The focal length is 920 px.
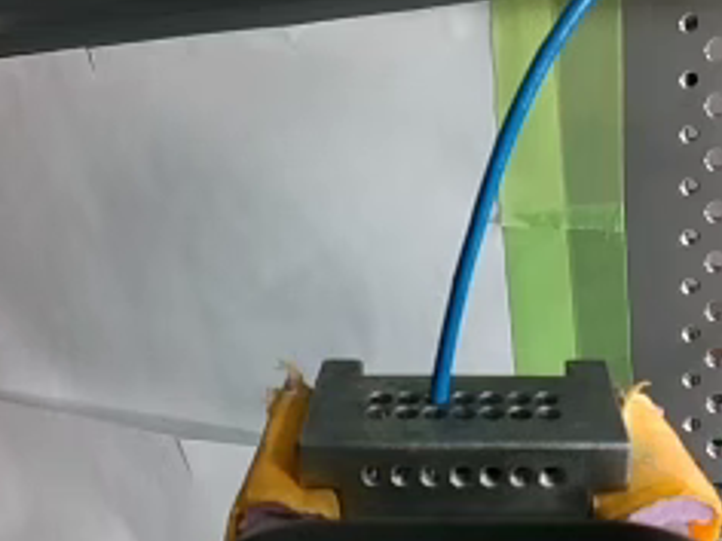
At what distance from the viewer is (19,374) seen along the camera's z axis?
1.699ft

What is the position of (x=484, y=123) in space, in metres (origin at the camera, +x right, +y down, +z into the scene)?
(0.050, -0.059, 0.371)

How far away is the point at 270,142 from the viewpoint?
41.1 centimetres

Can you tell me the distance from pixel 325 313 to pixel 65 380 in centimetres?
16.6

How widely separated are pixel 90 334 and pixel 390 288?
0.17 meters

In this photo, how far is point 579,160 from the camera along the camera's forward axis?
0.36 meters

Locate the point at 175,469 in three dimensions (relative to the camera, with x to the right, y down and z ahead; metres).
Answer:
(-0.096, 0.104, 0.490)

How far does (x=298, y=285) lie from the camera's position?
1.405 feet

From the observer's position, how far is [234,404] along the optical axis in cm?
46.8

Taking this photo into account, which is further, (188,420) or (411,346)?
(188,420)

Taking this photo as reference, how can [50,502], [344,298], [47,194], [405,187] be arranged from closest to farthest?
1. [405,187]
2. [344,298]
3. [47,194]
4. [50,502]

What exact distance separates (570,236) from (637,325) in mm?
46

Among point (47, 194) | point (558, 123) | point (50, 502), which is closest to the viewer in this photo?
point (558, 123)

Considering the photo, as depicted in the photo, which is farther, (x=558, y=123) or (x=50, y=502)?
(x=50, y=502)

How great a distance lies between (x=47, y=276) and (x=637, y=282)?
297 mm

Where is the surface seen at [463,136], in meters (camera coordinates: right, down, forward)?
(0.042, -0.055, 0.376)

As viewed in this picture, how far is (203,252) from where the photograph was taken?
444 mm

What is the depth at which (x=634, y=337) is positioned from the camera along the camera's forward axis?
370 mm

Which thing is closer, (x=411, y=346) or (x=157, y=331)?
(x=411, y=346)

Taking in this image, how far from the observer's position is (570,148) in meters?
0.36

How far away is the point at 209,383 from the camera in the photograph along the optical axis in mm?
469

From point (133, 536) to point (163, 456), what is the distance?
62 mm

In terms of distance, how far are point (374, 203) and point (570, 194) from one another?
86mm
